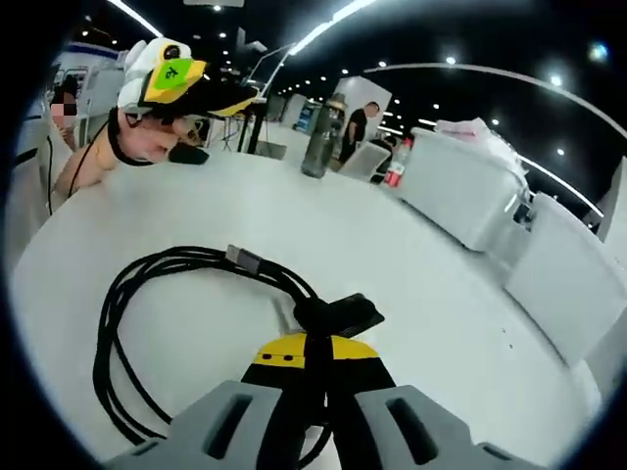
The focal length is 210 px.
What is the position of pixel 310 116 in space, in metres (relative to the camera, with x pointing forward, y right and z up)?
(5.188, -0.408, 3.394)

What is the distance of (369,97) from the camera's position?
14.415 feet

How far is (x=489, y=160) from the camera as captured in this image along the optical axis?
1.289 ft

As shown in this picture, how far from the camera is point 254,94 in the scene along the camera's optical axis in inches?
4.59

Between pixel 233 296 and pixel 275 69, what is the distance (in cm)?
73.2

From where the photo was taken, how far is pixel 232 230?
0.695ft

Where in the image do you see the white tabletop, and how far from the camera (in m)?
[294, 216], 0.296 m

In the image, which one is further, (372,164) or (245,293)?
(372,164)

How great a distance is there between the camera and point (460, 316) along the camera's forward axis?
8.23 inches

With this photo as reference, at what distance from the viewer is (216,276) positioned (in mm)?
149

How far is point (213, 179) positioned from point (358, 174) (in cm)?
161.2

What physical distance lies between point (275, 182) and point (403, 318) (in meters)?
0.34

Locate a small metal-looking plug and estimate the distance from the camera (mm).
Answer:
(245, 258), 145 mm

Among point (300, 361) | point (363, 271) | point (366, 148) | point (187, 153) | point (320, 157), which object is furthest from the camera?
point (366, 148)

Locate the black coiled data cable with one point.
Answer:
(109,325)

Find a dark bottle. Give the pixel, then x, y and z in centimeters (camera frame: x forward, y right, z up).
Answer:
[319, 136], at (51.0, -1.2, 26.4)

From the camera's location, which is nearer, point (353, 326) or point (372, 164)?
point (353, 326)

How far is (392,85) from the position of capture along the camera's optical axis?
13.231 feet

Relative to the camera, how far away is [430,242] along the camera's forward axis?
0.43m

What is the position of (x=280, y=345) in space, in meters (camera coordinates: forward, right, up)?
(0.086, -0.021, -0.052)

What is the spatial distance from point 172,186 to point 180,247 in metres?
0.17

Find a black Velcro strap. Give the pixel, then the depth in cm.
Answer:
(338,314), 12.9 cm
